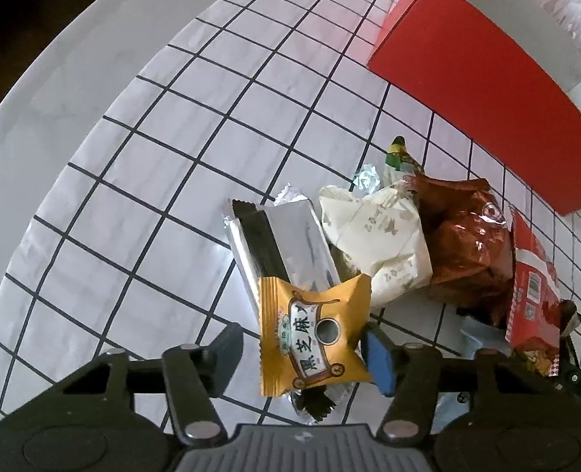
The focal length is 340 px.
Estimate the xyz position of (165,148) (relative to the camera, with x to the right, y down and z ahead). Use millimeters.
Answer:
(-76, -53, 191)

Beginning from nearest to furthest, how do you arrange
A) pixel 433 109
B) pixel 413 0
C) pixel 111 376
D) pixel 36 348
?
pixel 111 376 < pixel 36 348 < pixel 413 0 < pixel 433 109

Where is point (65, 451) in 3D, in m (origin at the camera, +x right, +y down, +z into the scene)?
(-0.043, 0.040, 0.043)

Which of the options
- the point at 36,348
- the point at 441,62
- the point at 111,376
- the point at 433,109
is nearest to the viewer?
the point at 111,376

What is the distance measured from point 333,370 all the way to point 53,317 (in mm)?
148

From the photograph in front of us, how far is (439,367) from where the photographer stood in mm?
82

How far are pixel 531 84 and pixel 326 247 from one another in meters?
0.201

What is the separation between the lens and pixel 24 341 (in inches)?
5.37

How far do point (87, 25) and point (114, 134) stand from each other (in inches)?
4.94

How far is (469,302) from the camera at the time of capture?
0.606 feet

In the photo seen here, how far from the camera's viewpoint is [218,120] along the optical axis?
206 mm

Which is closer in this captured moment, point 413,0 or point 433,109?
point 413,0

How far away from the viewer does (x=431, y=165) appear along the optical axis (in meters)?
0.248

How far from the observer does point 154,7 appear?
0.724 feet

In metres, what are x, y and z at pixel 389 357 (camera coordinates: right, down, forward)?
(0.030, 0.037, 0.095)

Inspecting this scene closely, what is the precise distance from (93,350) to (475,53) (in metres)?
0.308

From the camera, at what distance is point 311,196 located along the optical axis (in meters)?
0.209

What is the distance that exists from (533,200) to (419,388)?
1.033ft

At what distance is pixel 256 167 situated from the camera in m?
0.204

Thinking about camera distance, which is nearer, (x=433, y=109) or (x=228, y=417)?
(x=228, y=417)

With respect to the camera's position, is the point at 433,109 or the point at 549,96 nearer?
the point at 549,96

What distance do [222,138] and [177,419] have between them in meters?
0.175

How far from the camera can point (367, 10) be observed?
11.42 inches
